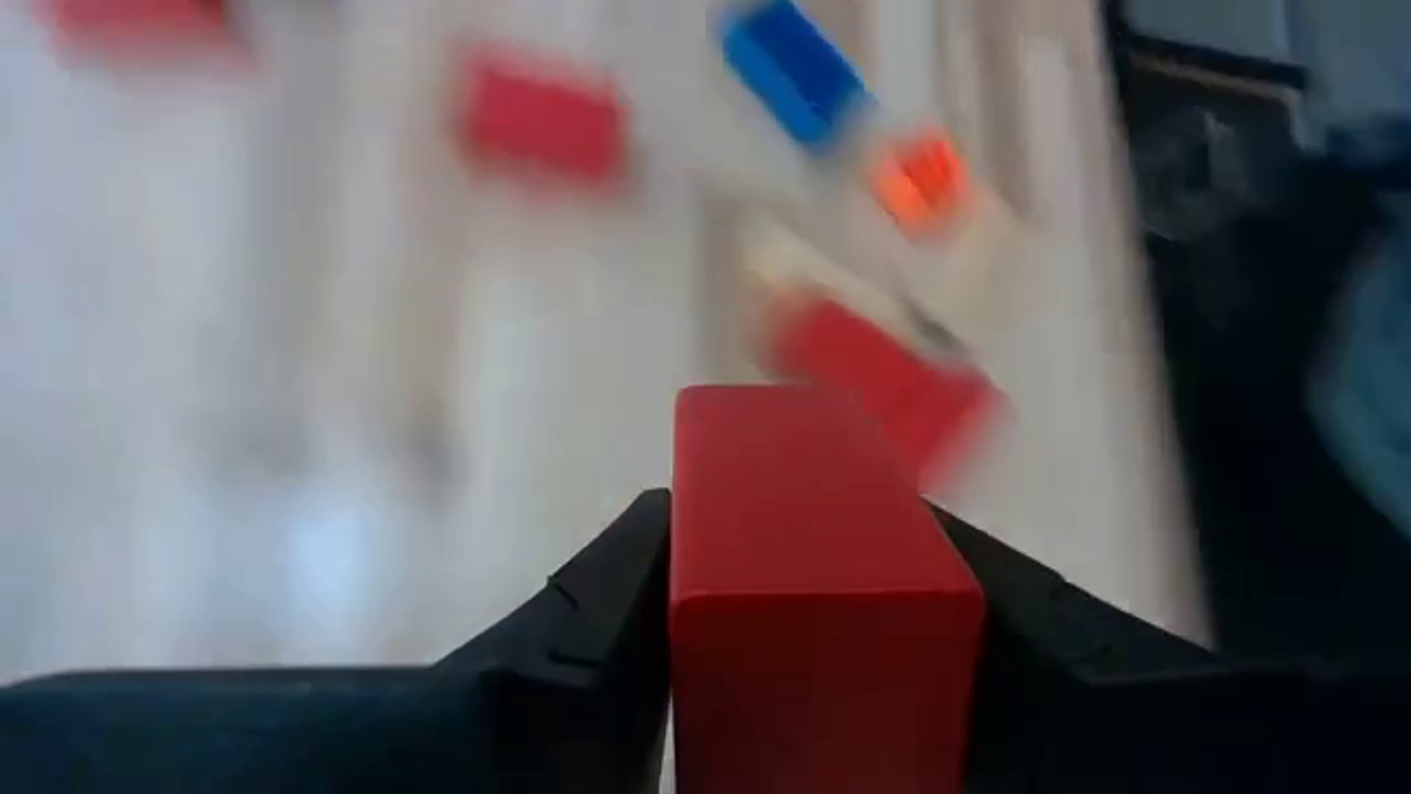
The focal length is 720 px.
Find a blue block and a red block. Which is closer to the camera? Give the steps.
Blue block: pixel (785, 62), depth ≈ 30.3 cm
Red block: pixel (541, 111), depth ≈ 25.8 cm
Compare the depths: 25.8 < 30.3
Answer: red block
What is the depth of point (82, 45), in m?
0.248
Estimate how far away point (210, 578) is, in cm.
22.5
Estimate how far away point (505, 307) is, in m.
0.269
